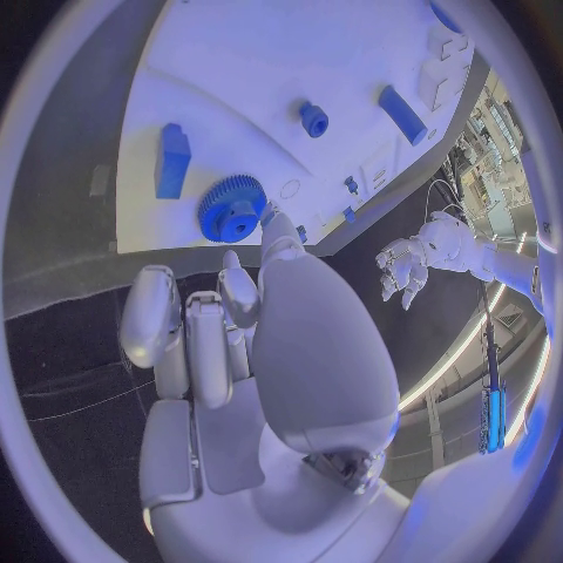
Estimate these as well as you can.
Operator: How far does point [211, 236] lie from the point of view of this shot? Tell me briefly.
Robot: In camera coordinates, point [211, 236] has a depth of 0.126 m.
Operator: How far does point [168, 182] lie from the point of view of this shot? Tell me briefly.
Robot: In camera coordinates, point [168, 182] has a depth of 0.054 m.
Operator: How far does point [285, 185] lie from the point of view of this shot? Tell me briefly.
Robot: In camera coordinates, point [285, 185] has a depth of 0.147 m.
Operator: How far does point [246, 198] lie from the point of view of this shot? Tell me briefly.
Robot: In camera coordinates, point [246, 198] has a depth of 0.116 m.
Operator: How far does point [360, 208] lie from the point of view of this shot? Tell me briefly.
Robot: In camera coordinates, point [360, 208] has a depth of 0.334 m.
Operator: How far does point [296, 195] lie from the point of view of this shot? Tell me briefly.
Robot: In camera coordinates, point [296, 195] has a depth of 0.171 m.
